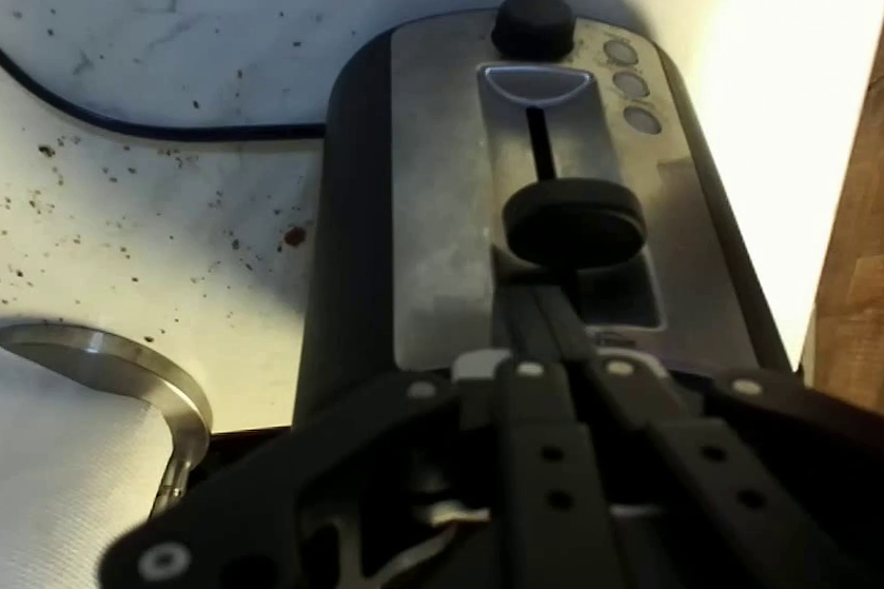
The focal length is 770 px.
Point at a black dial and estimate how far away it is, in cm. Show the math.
Location: (534, 26)
Edge pixels: (493, 27), (574, 27)
Span in the image = 574 - 493 = 81 px
Physical span: about 2.8 cm
Depth = focal length * physical span / span in the image = 770 * 2.8 / 81 = 26.6 cm
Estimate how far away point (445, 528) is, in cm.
12.5
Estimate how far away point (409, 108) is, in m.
0.25
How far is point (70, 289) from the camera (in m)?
0.43
